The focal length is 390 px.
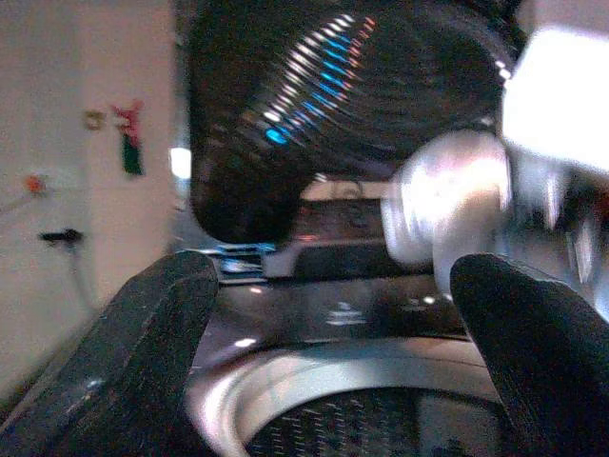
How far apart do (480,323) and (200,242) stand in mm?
393

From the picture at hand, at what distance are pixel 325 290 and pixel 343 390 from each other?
20.1 cm

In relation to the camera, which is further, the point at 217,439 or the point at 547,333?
the point at 217,439

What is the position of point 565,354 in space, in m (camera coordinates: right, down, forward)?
(0.042, 0.021, 0.063)

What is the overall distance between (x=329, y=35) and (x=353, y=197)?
0.202 metres

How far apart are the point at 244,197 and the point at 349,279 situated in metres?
0.171

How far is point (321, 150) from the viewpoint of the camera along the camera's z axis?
1.451 feet

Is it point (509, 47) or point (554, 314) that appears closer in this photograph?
point (554, 314)

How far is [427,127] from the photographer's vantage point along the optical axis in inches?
18.24

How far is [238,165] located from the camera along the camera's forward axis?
0.441 metres

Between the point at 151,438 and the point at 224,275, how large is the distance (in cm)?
39.6

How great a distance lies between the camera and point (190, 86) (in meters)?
0.468

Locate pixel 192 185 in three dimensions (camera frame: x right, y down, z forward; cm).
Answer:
(-13.3, -4.6, 44.3)

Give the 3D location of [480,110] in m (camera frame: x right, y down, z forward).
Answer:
(0.214, -0.143, 0.478)

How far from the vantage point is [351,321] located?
500 millimetres

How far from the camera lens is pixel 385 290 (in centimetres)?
50.6

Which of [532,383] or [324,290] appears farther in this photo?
[324,290]

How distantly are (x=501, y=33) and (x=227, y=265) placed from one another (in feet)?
1.615

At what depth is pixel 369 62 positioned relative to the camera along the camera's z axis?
0.471 meters

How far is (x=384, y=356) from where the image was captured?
1.928ft

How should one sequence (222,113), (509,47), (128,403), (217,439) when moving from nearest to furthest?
1. (128,403)
2. (217,439)
3. (222,113)
4. (509,47)

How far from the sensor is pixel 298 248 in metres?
0.474

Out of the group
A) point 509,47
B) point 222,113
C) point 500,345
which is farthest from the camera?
point 509,47
